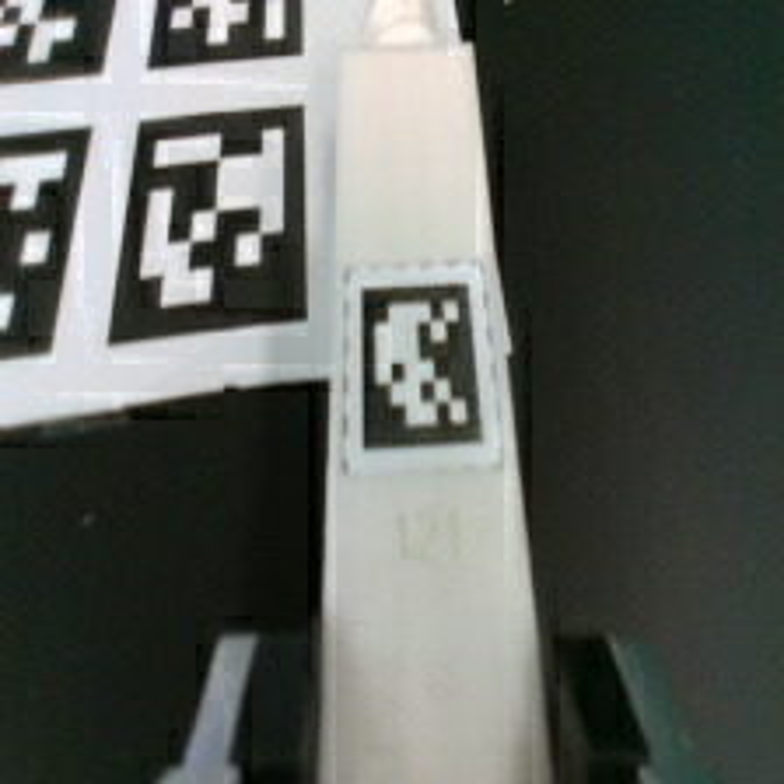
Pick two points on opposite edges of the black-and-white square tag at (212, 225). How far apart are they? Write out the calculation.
True size ≈ 4.8 cm
Opposite edges: (129, 227), (304, 223)
Apparent size = sqrt((304 - 129)^2 + (227 - 223)^2) = 175 px
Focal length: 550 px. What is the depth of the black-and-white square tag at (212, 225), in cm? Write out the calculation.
Depth = focal length * true size / apparent size = 550 * 4.8 / 175 = 15.1 cm
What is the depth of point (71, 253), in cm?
14.9
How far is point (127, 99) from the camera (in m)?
0.170
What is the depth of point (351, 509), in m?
0.082
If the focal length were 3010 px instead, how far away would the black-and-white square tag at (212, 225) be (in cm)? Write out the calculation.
Depth = focal length * true size / apparent size = 3010 * 4.8 / 175 = 82.6 cm
